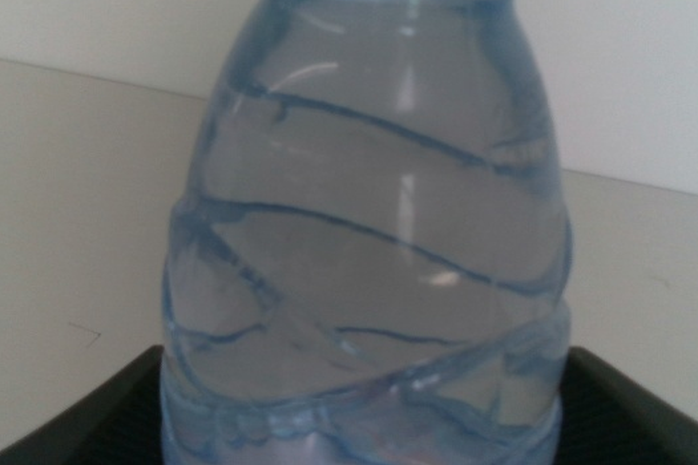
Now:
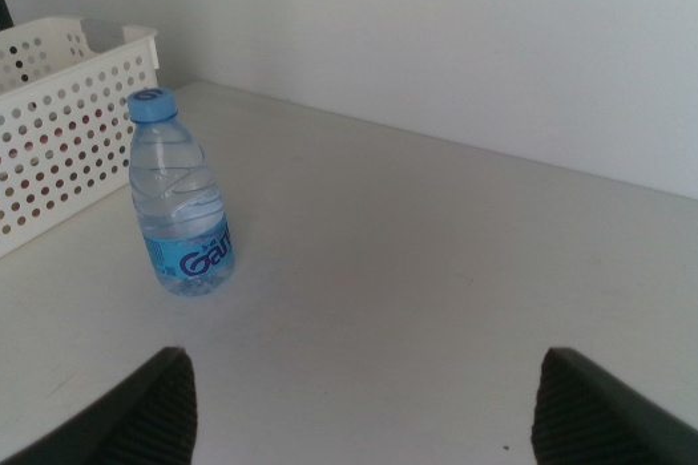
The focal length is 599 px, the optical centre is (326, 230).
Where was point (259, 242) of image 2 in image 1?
out of view
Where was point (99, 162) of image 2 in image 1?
out of view
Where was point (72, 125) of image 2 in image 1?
out of view
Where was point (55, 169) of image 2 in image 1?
out of view
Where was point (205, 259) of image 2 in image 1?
out of view
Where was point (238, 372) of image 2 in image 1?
out of view
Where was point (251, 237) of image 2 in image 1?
out of view
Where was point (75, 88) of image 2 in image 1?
out of view
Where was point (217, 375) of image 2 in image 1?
out of view
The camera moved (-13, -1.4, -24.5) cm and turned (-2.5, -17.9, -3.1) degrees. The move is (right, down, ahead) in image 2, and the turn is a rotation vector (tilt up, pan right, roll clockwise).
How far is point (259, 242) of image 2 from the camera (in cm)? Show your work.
In image 1: out of view, so can't triangulate
Depth ≈ 55.1 cm
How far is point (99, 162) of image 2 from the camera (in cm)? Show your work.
In image 1: out of view, so can't triangulate
Depth ≈ 60.5 cm
